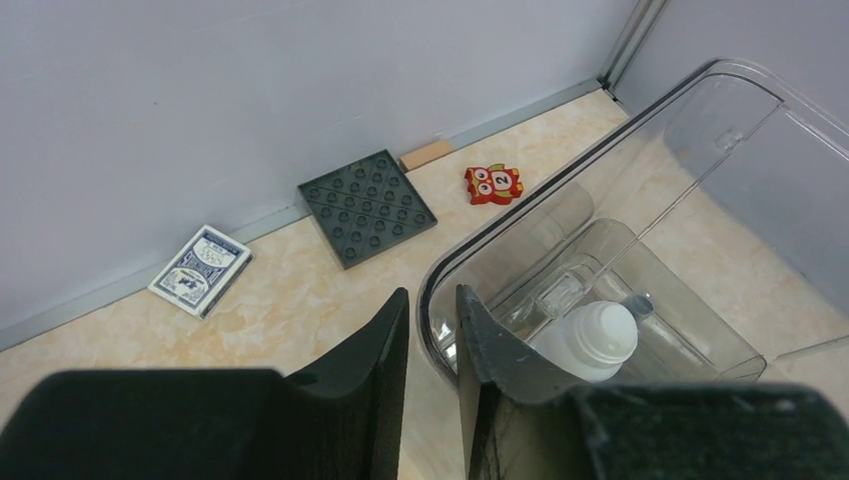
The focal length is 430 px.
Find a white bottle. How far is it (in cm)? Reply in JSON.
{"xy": [588, 340], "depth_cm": 22.5}
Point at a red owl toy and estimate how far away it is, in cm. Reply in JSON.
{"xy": [494, 182], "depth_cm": 56.9}
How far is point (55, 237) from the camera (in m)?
0.398
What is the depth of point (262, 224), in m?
0.528
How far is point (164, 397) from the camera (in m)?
0.033
